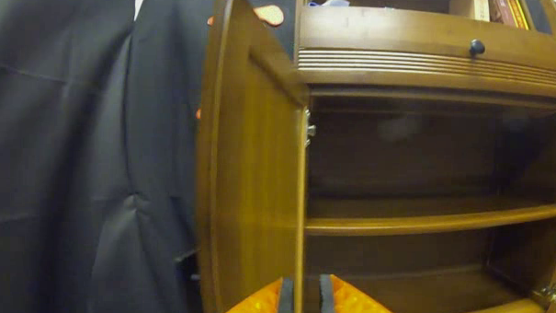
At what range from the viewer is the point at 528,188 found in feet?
1.667

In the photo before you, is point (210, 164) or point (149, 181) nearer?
point (210, 164)

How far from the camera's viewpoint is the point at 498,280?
0.592m

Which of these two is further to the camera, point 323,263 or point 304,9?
point 323,263

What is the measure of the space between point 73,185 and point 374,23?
88.5 cm

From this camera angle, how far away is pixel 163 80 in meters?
0.985

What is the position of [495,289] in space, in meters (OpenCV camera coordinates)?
(0.566, 0.416, 0.546)

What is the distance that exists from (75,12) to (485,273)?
1615 mm

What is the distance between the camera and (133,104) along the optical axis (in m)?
0.936

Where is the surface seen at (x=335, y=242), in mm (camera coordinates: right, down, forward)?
(154, 267, 757)

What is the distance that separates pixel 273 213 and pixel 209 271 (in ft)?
0.400

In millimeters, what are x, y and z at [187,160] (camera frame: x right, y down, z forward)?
(-309, 18, 974)

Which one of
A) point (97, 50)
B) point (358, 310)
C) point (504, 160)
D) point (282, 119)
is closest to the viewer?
point (358, 310)

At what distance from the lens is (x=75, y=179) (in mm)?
727

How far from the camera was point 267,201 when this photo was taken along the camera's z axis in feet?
0.792

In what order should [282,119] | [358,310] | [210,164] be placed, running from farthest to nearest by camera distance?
[282,119]
[210,164]
[358,310]

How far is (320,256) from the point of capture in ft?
2.506

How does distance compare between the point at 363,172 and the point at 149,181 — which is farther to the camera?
the point at 149,181

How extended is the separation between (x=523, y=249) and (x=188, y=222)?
3.443 ft

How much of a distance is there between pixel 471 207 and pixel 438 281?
35.4 centimetres

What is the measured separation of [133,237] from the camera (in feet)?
2.852

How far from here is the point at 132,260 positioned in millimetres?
846

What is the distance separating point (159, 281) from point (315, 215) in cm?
76.5
